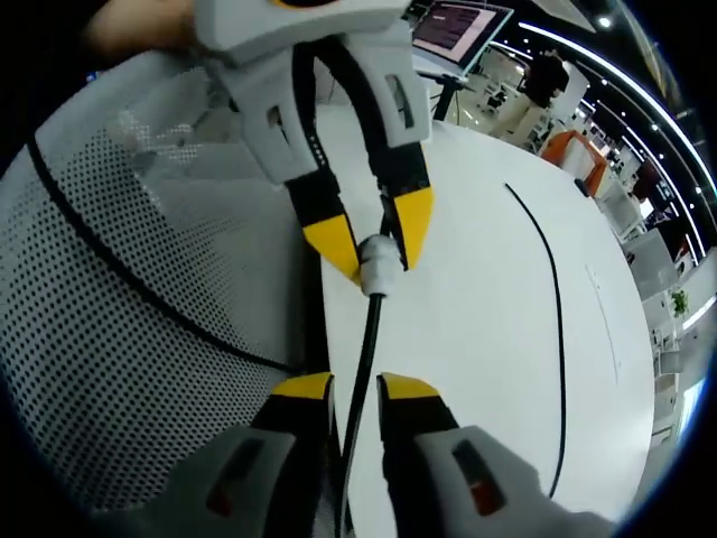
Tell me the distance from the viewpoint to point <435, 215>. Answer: It's about 0.307 m away.
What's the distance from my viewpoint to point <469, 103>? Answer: Roughly 3.565 m.
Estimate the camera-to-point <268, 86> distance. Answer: 0.065 m or so.
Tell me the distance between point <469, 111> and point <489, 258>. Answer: Around 4.504 m.
